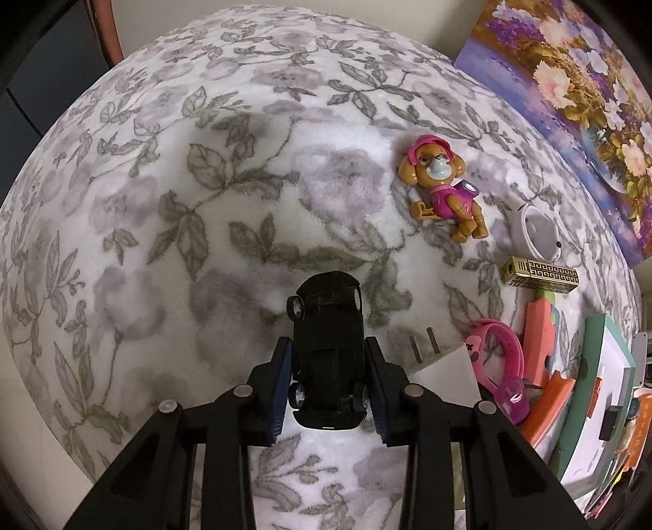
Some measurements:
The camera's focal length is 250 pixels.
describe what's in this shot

A black two-jaw gripper is around a small black toy car on a floral-patterned cloth, with a toy dog, a pink wristband, a white plug adapter and other small items to the right.

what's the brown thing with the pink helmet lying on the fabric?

a toy dog figure

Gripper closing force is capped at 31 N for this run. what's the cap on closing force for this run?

The closing force is capped at 31 N.

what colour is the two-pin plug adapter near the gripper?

The plug adapter is white.

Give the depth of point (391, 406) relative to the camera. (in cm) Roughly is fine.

Roughly 7 centimeters from the viewpoint.

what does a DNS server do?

translates domain names to IP addresses

